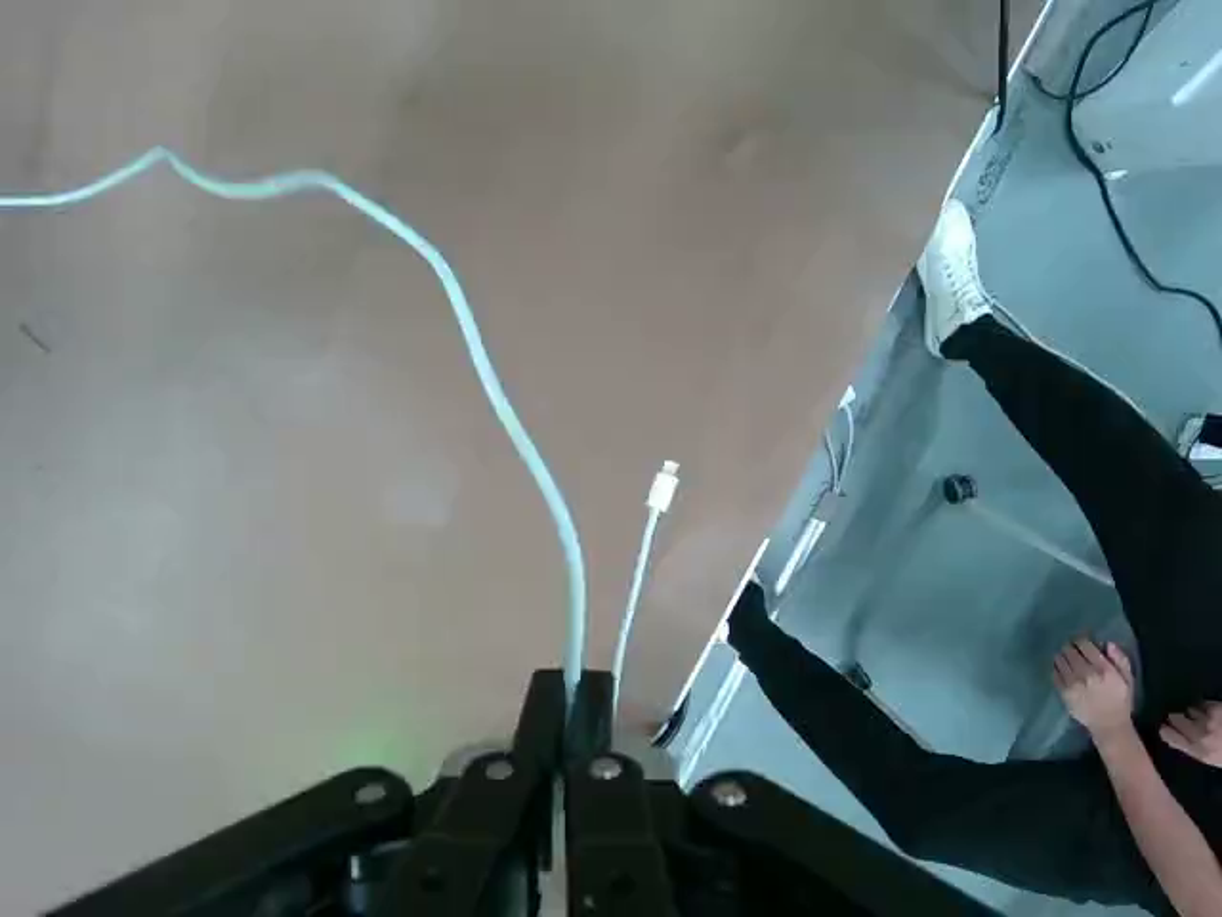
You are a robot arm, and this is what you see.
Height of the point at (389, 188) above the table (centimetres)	0.0
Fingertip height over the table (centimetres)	37.7
